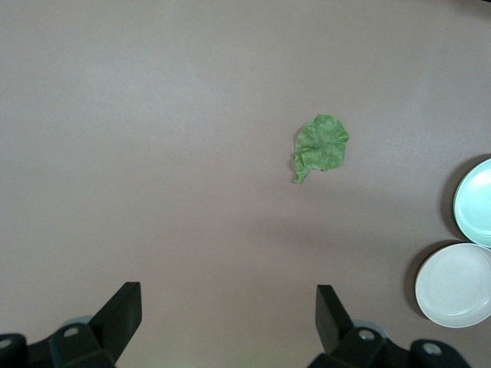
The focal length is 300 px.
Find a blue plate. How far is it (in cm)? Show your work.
Location: (472, 195)
Endpoints: (472, 169), (472, 241)
Span in the image = 241 − 169 = 72 px
True span ≈ 15.4 cm
Distance = focal length × true span ÷ span in the image = 300 × 15.4 ÷ 72 = 64.2 cm
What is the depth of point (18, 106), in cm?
60.7
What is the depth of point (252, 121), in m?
0.613
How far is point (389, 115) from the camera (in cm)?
61.2
